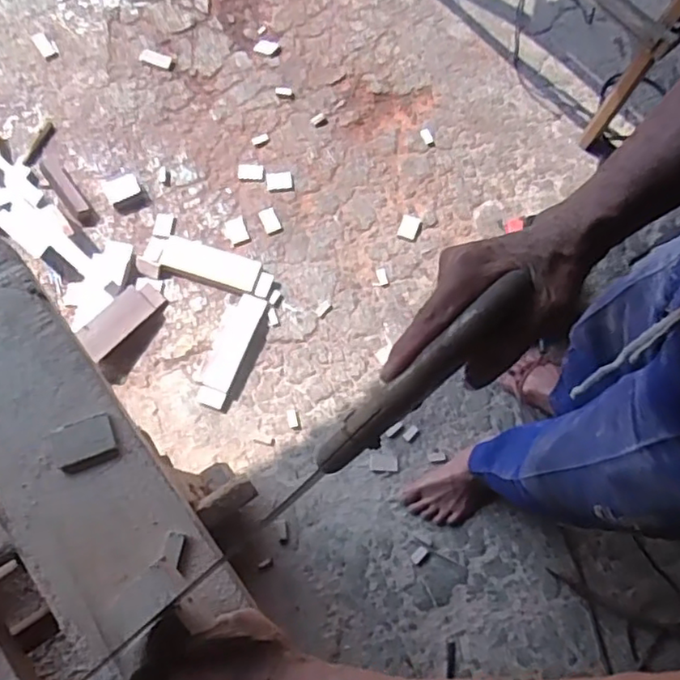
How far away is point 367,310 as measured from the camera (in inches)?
53.61

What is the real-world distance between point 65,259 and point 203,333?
321mm

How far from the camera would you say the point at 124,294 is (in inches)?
50.97

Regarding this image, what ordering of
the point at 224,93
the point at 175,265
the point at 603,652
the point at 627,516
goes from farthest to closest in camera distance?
the point at 224,93
the point at 175,265
the point at 603,652
the point at 627,516

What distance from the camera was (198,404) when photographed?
1284mm

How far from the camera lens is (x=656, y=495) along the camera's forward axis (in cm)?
60.7

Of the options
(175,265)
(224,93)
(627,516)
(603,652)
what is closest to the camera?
(627,516)

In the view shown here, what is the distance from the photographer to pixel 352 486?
1258 millimetres

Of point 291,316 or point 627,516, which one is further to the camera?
point 291,316

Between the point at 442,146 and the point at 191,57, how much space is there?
640mm

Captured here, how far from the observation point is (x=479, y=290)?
375 millimetres

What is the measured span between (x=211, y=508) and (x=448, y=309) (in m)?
0.498

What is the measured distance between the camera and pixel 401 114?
4.889ft

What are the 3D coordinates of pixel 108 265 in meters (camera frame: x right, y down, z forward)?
(-0.484, -0.154, 1.312)

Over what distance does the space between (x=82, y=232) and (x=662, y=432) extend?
1177 millimetres

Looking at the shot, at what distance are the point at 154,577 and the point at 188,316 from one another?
890 millimetres

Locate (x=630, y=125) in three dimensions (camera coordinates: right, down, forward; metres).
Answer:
(0.679, -0.503, 1.471)

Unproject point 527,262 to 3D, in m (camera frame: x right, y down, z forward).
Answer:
(0.111, -0.046, 0.374)

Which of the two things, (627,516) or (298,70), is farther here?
(298,70)

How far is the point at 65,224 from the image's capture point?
4.279ft

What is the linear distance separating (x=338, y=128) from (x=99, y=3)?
0.673 meters

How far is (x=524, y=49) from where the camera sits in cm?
153.9

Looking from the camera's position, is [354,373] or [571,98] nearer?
[354,373]
